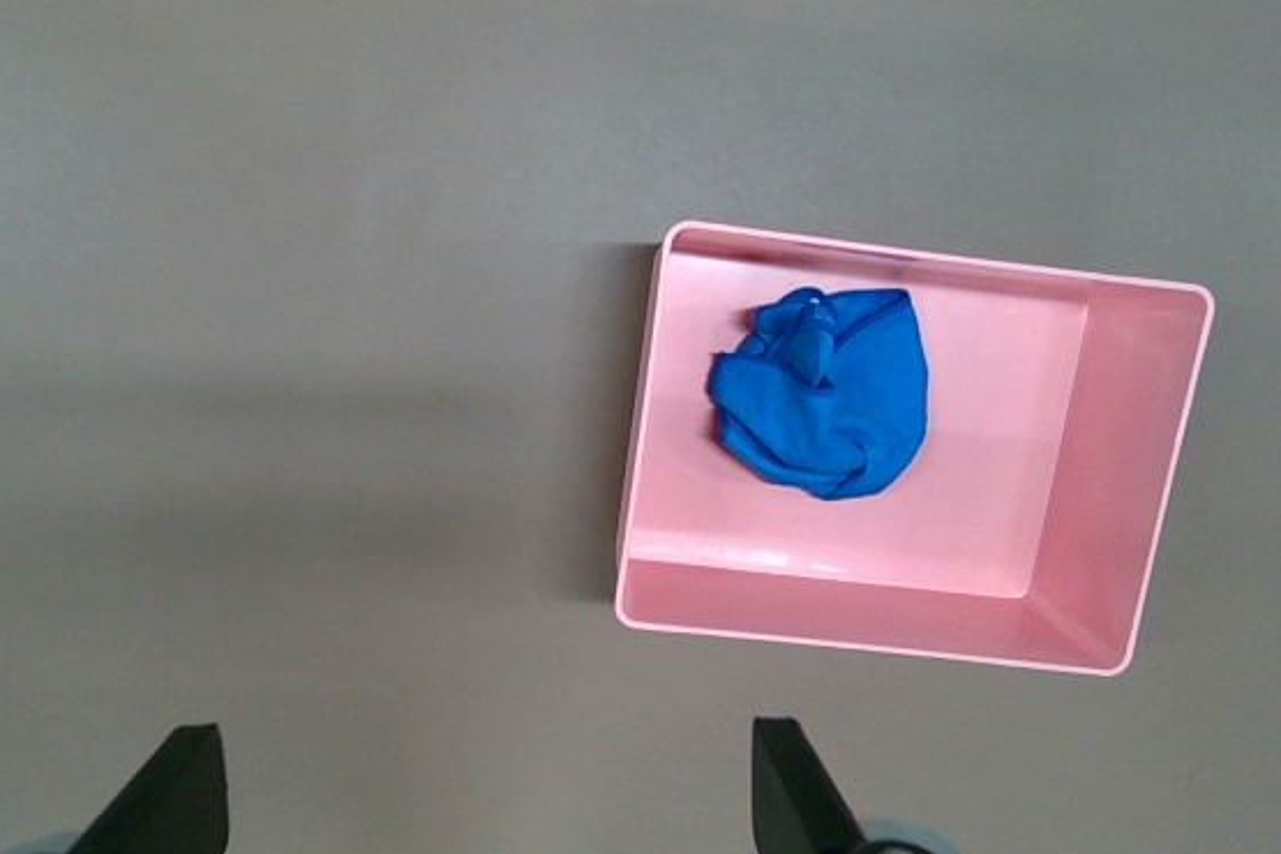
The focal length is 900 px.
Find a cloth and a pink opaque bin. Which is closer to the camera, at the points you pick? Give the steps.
Cloth: at (822, 391), depth: about 55.9 cm
Pink opaque bin: at (1007, 552), depth: about 63.9 cm
Comparison: 55.9 < 63.9
Closer: cloth
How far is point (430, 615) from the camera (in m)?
0.641
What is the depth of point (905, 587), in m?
0.643
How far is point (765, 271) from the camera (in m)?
0.603
